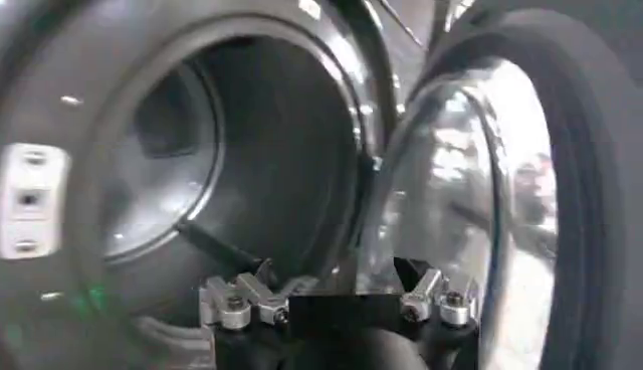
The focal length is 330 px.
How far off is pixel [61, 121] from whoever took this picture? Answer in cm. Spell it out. Twenty-three centimetres.
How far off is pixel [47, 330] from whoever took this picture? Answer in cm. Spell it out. Twenty-four centimetres.
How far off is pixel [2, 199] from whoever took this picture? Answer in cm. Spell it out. Twenty-two centimetres.
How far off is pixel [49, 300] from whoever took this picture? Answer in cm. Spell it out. Twenty-four centimetres.
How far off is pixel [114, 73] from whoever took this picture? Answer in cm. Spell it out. Twenty-five centimetres.
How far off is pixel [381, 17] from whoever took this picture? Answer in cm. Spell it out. Fifty-two centimetres.
